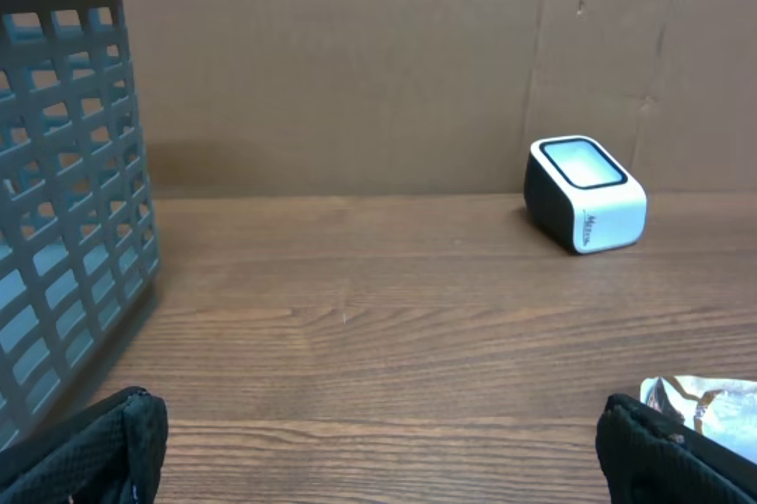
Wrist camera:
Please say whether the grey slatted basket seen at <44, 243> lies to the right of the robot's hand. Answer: no
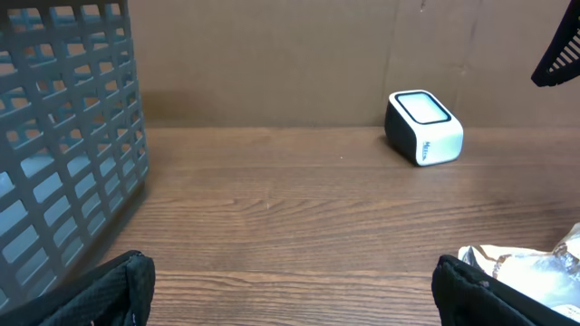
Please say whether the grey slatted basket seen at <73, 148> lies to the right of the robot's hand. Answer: no
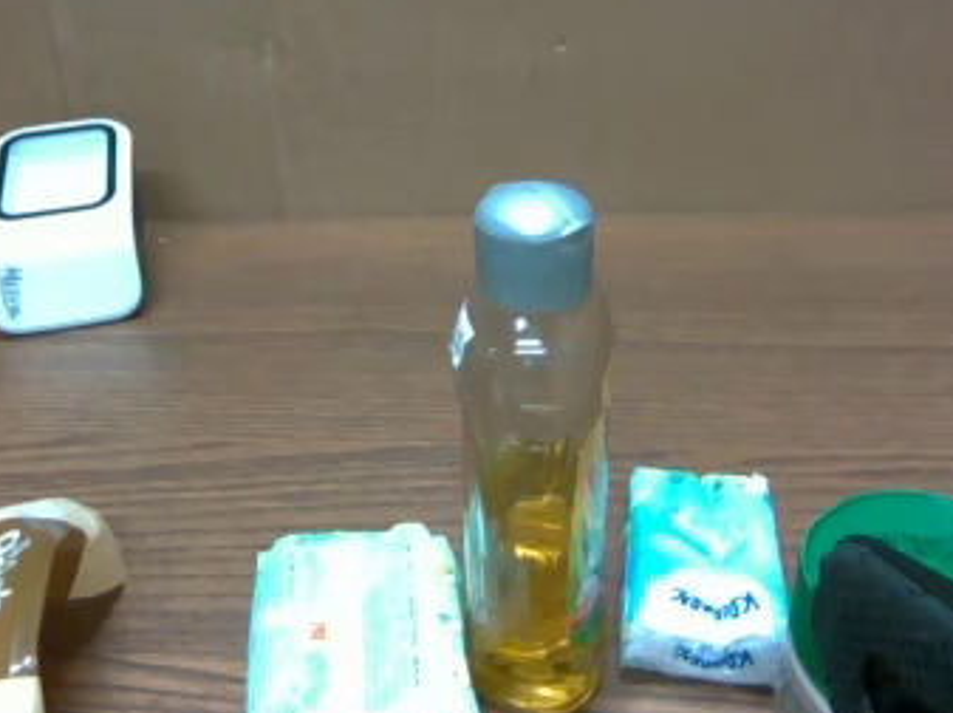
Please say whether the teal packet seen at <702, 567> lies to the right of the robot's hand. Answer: yes
